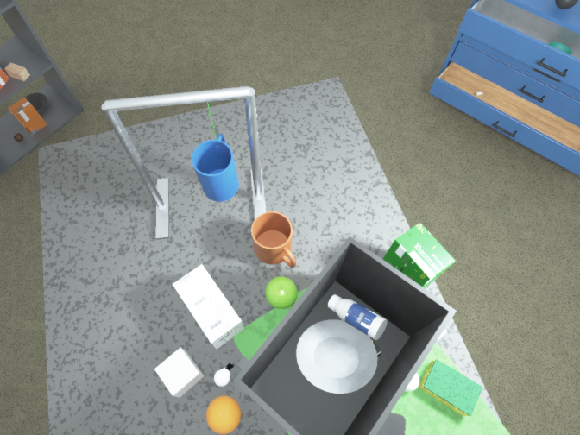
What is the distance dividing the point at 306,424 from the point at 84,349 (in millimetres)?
474

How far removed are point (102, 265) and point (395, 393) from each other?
66.6 centimetres

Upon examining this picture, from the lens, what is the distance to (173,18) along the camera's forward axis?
8.091 ft

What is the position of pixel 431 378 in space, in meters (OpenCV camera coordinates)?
(0.263, 0.300, 0.808)

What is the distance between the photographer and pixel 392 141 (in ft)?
6.903

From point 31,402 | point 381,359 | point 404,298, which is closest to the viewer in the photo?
point 404,298

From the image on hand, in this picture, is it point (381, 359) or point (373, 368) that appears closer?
point (373, 368)

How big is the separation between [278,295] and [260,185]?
249 millimetres

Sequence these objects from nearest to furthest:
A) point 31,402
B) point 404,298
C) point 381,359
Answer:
point 404,298 → point 381,359 → point 31,402

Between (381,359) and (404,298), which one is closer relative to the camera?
(404,298)

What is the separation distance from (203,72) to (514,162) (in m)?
1.639

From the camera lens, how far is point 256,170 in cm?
87.1

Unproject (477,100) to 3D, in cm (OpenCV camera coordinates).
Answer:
(82.3, -51.6, 192.4)

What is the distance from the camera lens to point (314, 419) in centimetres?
79.6

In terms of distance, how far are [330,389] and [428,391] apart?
0.204m

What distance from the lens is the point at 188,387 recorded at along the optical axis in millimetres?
801

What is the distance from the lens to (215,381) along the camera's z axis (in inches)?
31.55

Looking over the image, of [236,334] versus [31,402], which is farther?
[31,402]

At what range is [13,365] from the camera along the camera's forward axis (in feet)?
5.229

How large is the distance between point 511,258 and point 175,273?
1.508 m

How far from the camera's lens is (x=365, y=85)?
7.411 feet

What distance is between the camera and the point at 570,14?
162.9 centimetres

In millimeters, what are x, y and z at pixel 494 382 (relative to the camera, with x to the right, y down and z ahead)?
(760, 616, 1632)
